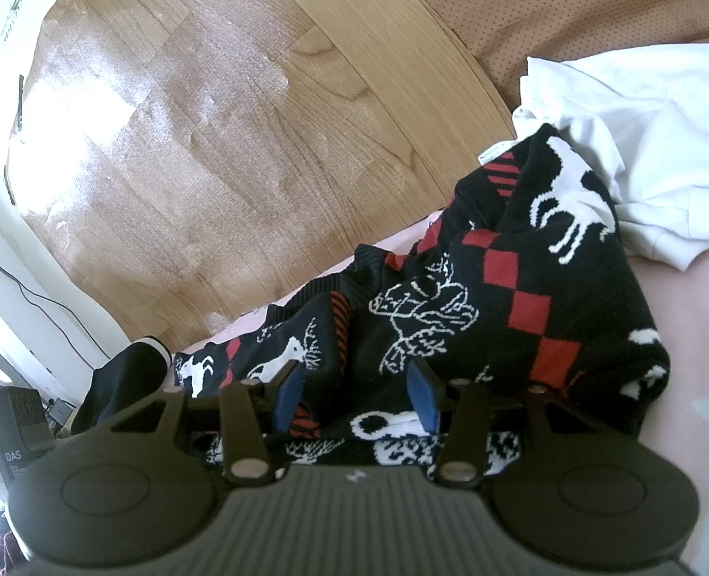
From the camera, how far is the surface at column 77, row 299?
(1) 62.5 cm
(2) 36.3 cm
1
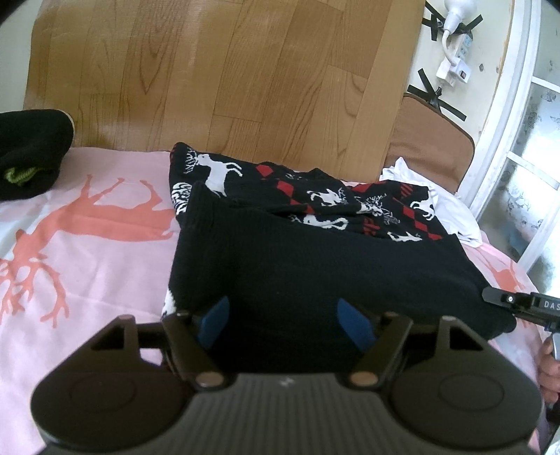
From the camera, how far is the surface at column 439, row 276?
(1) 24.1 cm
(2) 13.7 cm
1
